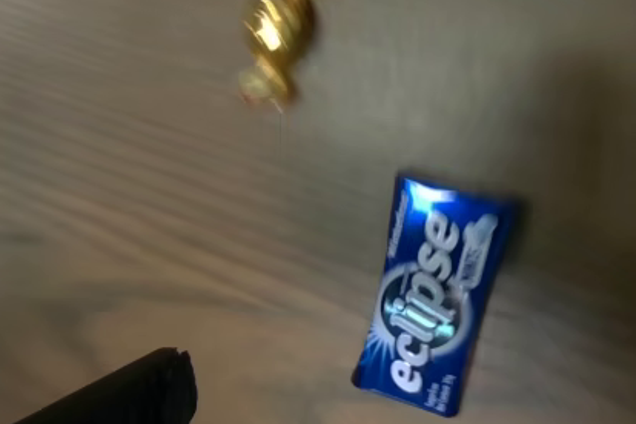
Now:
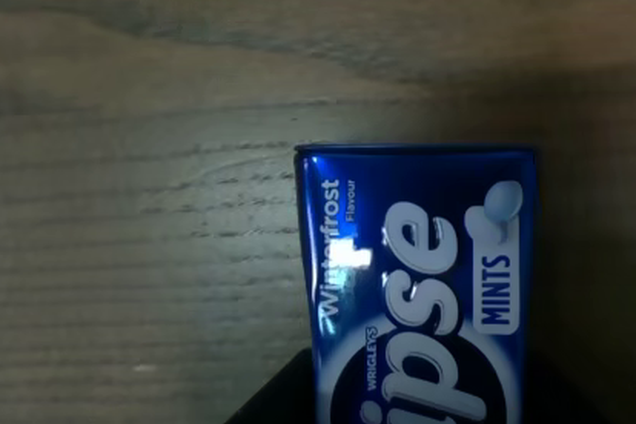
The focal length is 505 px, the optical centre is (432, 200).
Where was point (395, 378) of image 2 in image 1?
moved
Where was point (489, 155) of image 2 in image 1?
moved
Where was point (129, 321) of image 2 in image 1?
out of view
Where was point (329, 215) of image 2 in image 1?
moved
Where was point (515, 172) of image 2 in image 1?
moved
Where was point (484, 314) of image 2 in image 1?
moved
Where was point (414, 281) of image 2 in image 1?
moved
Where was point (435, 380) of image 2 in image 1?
moved
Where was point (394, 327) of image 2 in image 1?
moved
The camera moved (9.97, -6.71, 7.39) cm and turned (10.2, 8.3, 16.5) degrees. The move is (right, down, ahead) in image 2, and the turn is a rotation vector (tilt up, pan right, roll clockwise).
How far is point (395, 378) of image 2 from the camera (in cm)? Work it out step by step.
In image 1: it moved, so can't triangulate
Depth ≈ 7.0 cm
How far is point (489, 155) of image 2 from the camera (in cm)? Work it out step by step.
In image 1: it moved, so can't triangulate
Depth ≈ 7.2 cm
